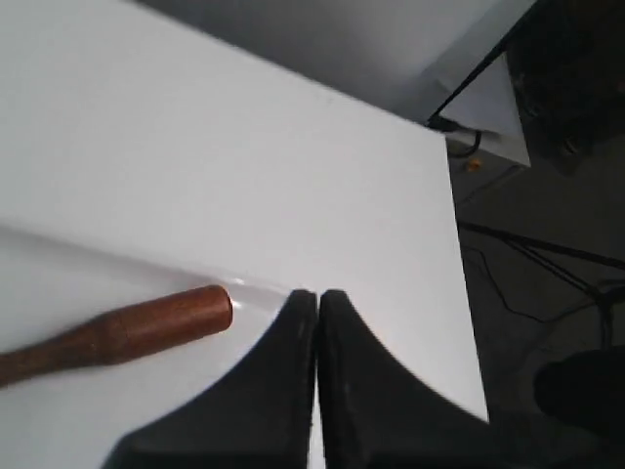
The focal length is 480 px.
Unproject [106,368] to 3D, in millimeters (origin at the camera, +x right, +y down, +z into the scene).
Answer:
(-126, 95, 300)

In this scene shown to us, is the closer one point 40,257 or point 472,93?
point 40,257

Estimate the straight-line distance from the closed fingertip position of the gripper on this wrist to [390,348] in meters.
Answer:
0.298

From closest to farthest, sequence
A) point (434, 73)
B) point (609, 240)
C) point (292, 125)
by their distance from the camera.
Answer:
point (292, 125)
point (434, 73)
point (609, 240)

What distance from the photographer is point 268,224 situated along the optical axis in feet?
1.315

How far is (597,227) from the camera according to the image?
80.42 inches

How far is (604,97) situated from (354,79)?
77.34 inches

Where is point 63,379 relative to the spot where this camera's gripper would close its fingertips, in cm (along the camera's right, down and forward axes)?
(-14.8, 6.3, 16.8)

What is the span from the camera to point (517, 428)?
1321 mm

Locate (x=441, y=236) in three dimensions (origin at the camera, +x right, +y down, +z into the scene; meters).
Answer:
(0.133, 0.022, 0.492)

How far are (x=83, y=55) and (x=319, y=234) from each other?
9.38 inches

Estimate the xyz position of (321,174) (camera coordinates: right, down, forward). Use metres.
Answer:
(0.010, -0.039, 0.454)

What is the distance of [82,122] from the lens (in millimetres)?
360

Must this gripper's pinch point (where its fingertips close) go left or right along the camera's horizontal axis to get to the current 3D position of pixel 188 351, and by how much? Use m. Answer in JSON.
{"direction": "left", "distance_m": 0.084}

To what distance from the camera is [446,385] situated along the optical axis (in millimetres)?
408

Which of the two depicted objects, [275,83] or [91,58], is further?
[275,83]

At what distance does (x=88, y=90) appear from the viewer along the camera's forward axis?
37.2cm

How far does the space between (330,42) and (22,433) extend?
0.469 m

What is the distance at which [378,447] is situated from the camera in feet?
0.176

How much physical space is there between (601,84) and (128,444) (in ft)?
8.121

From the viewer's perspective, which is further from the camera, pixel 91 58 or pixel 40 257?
pixel 91 58

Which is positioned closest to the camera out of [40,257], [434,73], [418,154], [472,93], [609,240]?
[40,257]

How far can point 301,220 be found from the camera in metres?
0.418

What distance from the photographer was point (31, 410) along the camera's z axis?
0.274m

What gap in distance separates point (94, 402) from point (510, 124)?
0.899m

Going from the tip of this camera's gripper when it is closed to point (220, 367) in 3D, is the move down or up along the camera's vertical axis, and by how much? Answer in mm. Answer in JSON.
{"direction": "down", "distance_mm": 70}

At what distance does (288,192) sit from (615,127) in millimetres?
2209
